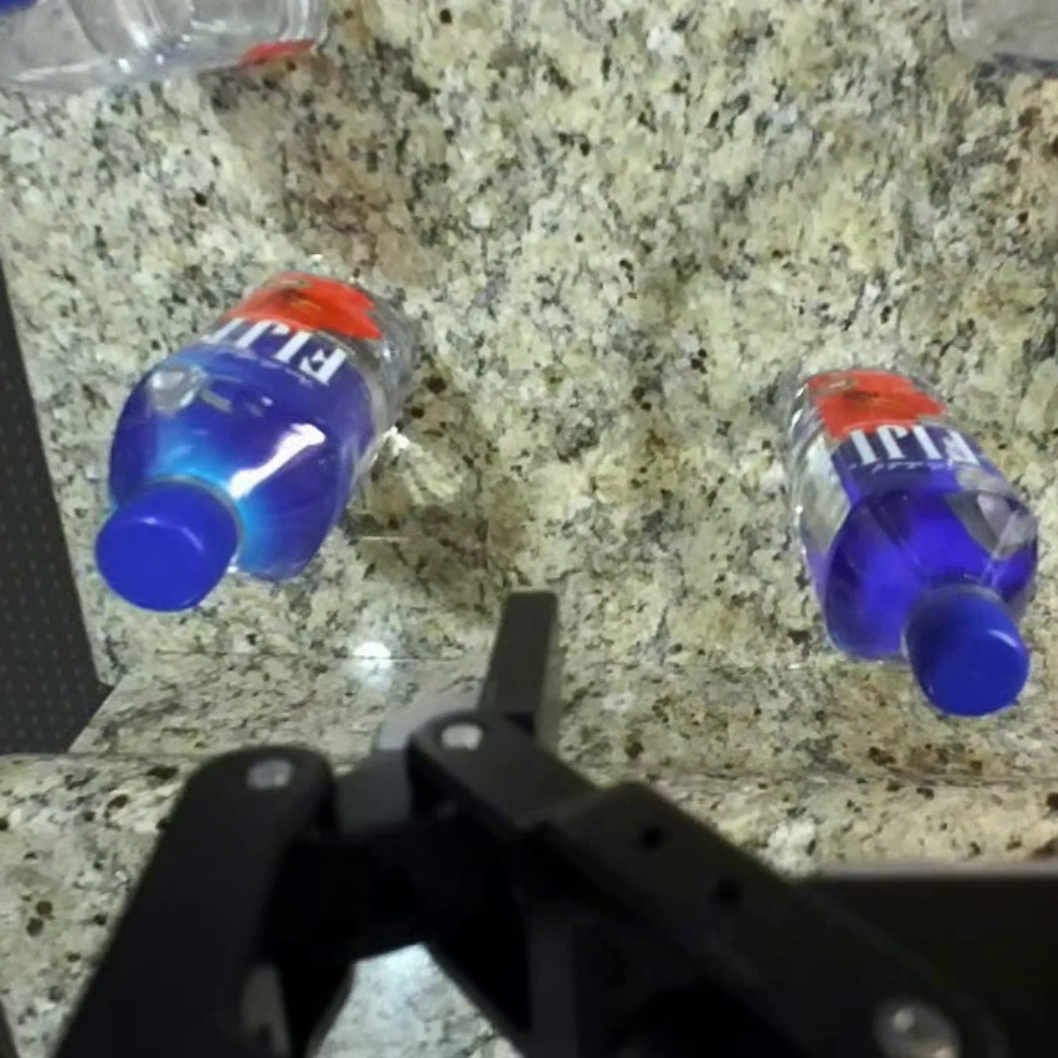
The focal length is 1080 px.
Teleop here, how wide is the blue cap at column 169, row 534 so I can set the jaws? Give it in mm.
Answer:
Roughly 29 mm.
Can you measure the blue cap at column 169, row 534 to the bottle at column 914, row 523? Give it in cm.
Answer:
I get 20.0 cm.
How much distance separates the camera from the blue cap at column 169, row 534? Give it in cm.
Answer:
Roughly 26.4 cm.
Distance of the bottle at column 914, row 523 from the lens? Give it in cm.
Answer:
The camera is 31.3 cm from the bottle at column 914, row 523.
